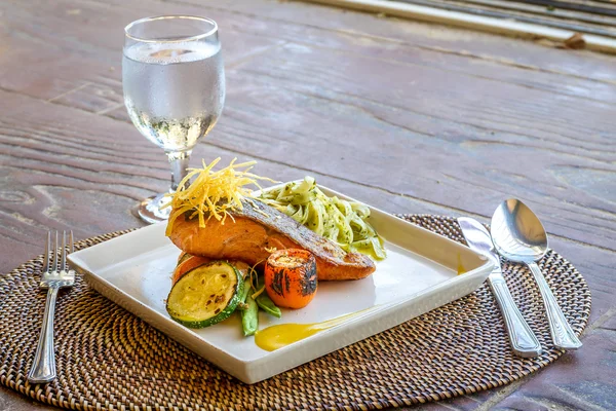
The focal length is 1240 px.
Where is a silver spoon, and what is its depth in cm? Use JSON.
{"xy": [528, 251], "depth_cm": 98.5}
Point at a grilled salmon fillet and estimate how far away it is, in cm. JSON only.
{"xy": [264, 238], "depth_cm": 91.9}
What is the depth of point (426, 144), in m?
1.27
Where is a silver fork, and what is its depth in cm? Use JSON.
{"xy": [52, 285], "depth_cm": 93.5}
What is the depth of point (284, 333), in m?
0.86
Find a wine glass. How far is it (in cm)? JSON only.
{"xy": [171, 89], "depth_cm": 102.2}
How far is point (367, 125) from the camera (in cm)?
131.6
